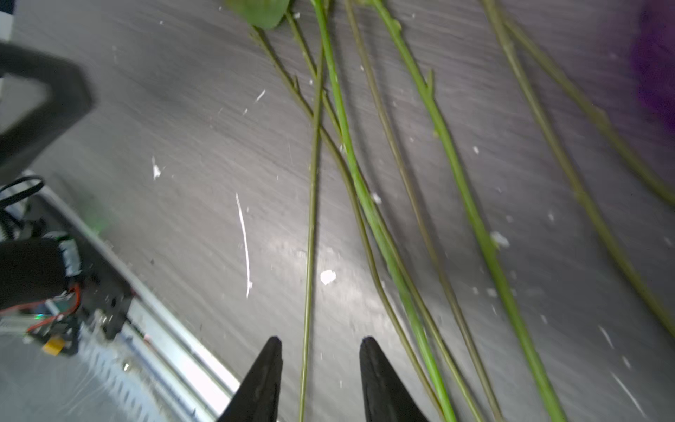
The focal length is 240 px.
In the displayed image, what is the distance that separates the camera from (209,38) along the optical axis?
0.202 meters

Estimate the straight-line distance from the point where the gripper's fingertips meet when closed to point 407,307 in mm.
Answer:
75

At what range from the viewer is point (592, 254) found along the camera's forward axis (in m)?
0.121

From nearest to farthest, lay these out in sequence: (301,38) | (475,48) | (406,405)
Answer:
(406,405) < (475,48) < (301,38)

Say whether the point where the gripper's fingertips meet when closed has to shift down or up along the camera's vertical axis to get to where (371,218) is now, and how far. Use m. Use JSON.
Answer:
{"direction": "up", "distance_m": 0.047}

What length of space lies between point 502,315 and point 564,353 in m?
0.032

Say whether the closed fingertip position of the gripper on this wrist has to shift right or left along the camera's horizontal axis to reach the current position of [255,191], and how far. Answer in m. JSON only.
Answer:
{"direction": "left", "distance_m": 0.054}

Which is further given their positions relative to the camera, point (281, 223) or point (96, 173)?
point (96, 173)

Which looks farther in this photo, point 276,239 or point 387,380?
point 276,239

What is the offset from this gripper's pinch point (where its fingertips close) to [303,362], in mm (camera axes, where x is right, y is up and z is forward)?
(-14, -55, 85)

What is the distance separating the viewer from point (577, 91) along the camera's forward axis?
12.1 cm

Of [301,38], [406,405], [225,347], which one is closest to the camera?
[406,405]

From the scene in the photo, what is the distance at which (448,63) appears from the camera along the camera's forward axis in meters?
0.141

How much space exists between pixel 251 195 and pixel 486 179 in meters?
0.162

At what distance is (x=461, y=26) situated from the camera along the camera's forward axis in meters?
0.138

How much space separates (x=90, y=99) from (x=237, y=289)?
14.9cm

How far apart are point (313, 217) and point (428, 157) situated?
3.35 inches

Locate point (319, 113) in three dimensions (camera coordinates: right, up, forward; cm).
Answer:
(-0.2, 6.6, 16.8)

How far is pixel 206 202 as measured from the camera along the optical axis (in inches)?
8.24

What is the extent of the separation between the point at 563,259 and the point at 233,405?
0.165 meters

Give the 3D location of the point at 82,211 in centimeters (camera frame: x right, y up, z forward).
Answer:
(-27.8, 0.2, 27.4)

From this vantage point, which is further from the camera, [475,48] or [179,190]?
[179,190]

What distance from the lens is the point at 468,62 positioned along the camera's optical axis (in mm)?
137

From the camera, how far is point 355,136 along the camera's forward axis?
16.1 centimetres

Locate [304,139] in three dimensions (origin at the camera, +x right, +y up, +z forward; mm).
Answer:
(-13, 51, 175)

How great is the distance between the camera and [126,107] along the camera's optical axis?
9.52 inches

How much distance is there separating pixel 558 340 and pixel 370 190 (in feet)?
0.418
